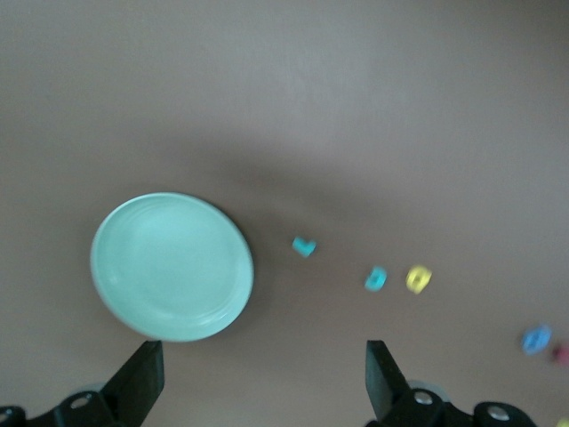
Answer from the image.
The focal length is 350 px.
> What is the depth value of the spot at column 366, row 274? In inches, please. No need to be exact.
17 inches
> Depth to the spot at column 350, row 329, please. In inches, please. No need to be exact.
18 inches
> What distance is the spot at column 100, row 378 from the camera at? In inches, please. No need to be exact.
20 inches
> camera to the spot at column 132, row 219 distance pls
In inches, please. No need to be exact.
17 inches
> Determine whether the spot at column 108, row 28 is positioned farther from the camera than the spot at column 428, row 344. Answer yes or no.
no
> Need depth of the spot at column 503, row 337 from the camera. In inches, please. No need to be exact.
18 inches
